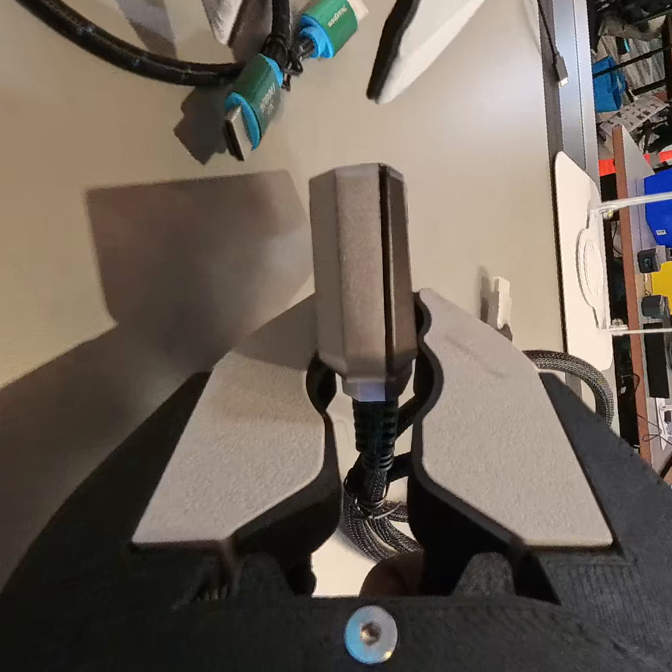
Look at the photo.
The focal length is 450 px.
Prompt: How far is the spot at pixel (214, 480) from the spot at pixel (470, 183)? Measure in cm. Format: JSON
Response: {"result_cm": 27.9}

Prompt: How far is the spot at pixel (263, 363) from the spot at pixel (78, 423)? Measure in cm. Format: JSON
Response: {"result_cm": 6.4}

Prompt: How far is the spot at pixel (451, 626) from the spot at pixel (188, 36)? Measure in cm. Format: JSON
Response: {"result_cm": 18.5}

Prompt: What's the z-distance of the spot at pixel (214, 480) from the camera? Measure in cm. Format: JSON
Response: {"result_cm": 7.5}

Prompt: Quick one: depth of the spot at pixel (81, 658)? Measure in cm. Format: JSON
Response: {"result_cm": 5.6}

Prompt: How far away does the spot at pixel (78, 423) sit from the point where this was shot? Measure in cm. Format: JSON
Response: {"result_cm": 13.0}

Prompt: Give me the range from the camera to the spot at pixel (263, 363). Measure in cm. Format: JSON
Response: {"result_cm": 9.9}

